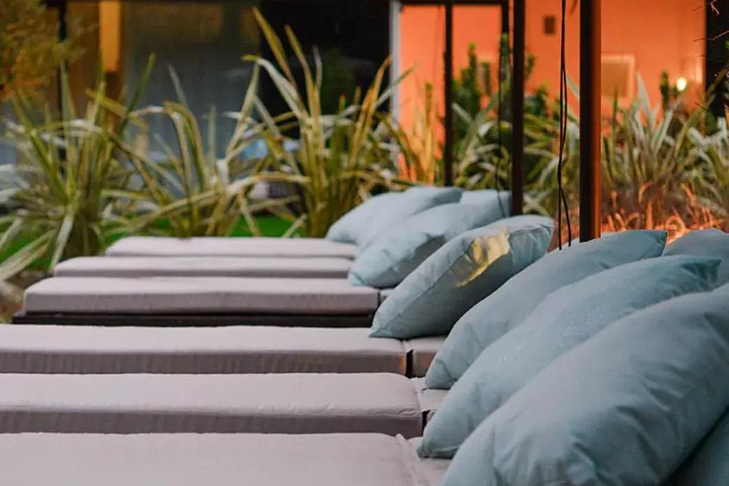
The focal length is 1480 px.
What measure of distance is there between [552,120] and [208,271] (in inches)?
143

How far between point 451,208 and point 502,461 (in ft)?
11.2

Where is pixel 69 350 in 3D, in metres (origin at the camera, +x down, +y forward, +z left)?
(0.30, 4.07, 0.82)

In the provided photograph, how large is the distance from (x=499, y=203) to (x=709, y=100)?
1120mm

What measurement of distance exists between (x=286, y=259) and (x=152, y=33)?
27.7ft

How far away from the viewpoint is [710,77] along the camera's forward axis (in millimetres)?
14639

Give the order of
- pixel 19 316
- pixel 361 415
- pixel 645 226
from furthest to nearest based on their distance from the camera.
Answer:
1. pixel 645 226
2. pixel 19 316
3. pixel 361 415

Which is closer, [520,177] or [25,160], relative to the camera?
[520,177]

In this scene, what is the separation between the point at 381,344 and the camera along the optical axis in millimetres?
4205

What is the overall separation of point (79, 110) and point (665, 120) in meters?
7.51

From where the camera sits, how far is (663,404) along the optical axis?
85.5 inches

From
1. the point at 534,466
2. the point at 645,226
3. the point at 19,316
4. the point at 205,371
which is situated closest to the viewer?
the point at 534,466

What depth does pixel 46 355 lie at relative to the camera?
13.3 ft

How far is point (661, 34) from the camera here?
1585cm

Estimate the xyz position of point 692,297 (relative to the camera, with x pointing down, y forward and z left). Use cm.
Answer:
(9, 237, -51)

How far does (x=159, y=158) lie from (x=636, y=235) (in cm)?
1085

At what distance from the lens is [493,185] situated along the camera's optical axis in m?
8.98

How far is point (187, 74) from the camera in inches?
571

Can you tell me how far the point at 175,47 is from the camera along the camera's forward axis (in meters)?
14.6

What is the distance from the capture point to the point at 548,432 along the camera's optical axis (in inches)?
85.9

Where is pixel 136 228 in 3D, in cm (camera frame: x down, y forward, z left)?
(-9, 929, 143)

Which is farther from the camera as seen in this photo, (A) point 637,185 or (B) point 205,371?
(A) point 637,185

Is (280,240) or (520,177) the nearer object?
(520,177)
